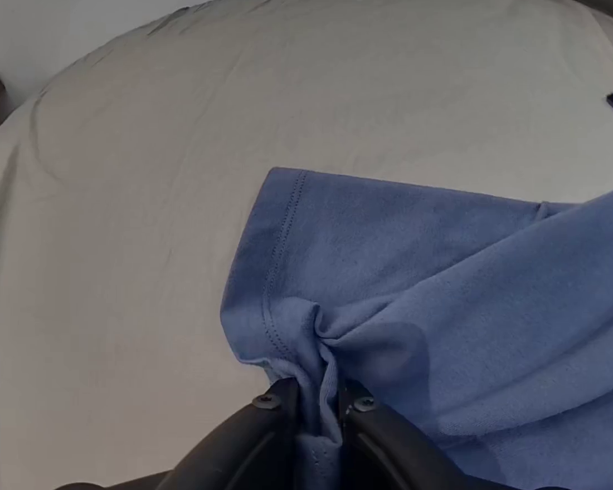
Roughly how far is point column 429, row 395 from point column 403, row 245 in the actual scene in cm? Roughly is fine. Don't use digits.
six centimetres
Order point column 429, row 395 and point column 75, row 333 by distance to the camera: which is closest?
point column 429, row 395
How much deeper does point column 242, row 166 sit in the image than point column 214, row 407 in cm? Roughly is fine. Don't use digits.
nine centimetres
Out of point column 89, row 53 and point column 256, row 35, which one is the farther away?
point column 89, row 53
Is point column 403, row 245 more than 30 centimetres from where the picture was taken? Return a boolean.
false
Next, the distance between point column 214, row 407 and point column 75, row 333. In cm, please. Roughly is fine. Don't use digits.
ten centimetres
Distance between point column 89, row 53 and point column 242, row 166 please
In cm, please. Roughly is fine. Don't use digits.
one hundred twenty-four centimetres
